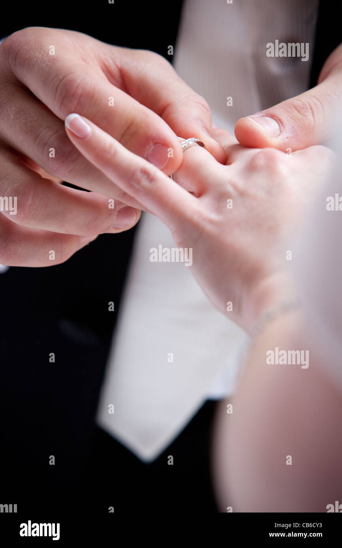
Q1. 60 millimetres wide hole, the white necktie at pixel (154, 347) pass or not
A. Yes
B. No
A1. B

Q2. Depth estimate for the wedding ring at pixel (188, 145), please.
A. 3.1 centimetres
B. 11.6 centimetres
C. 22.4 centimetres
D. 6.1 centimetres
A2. C

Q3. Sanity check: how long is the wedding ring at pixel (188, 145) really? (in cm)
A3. 1.8 centimetres

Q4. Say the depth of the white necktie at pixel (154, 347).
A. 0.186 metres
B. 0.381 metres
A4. B

